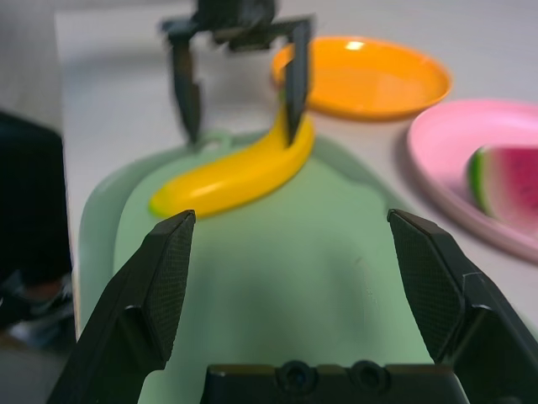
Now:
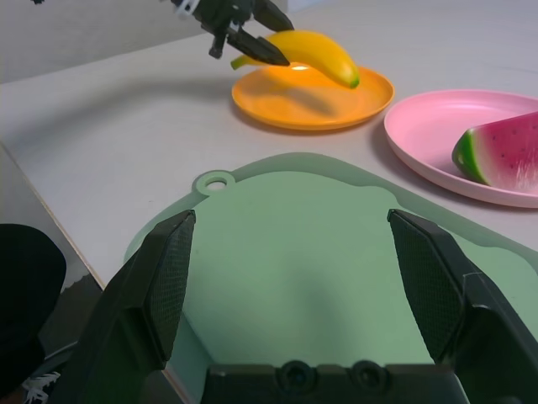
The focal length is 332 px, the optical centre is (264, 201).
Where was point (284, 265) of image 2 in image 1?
[231, 240]
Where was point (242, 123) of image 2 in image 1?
[272, 92]
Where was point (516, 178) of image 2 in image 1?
[535, 222]
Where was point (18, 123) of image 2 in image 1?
[79, 52]
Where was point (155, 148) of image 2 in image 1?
hidden
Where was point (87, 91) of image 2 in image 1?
[149, 33]
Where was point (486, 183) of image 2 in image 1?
[494, 217]
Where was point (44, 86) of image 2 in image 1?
[117, 22]
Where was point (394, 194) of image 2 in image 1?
[385, 202]
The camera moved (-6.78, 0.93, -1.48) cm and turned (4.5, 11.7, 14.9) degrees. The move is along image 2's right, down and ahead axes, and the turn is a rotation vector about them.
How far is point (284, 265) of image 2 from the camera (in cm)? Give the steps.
Same point in image 1: (231, 240)
Lens distortion: small
Corrected for the turn = (231, 240) rotated by (-4.5, -11.7, -14.9) degrees = (175, 285)
Parallax in x = 175 - 284 = -109 px
Pixels from centre = 175 - 264 = -89 px
Depth = (focal length * move right - pixels from centre * move ahead) / parallax = (332 * (-6.78) - (-89) * (-1.48)) / (-109) = (-2250.96 - 131.72) / (-109) = -2382.68 / (-109) = 21.9 cm
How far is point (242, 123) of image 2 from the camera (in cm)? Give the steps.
Same point in image 1: (272, 92)
Lens distortion: small
Corrected for the turn = (272, 92) rotated by (-4.5, -11.7, -14.9) degrees = (180, 128)
Parallax in x = 180 - 242 = -62 px
Pixels from centre = 180 - 264 = -84 px
Depth = (focal length * move right - pixels from centre * move ahead) / parallax = (332 * (-6.78) - (-84) * (-1.48)) / (-62) = (-2250.96 - 124.32) / (-62) = -2375.28 / (-62) = 38.3 cm
